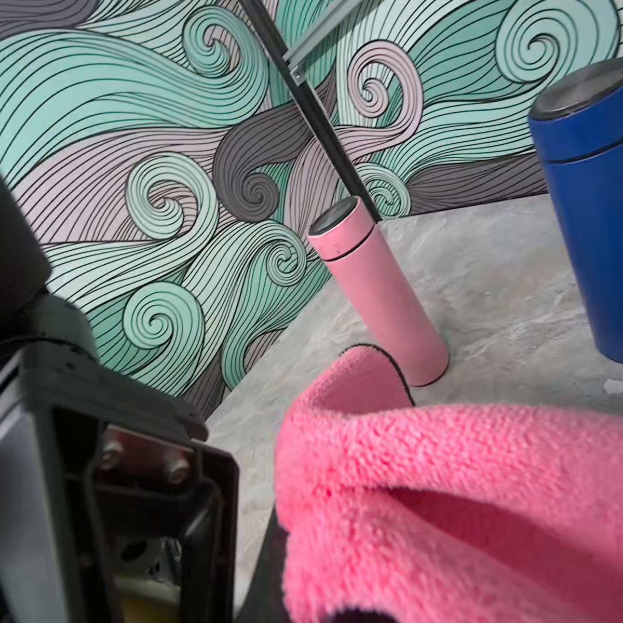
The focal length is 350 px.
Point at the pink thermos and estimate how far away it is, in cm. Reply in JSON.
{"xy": [378, 292], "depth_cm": 36.7}
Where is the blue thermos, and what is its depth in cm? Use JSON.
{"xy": [610, 215], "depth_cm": 23.8}
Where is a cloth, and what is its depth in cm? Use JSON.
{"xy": [496, 513], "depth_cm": 5.7}
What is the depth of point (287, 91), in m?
0.781
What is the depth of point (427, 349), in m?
0.405
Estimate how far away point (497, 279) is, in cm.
48.5
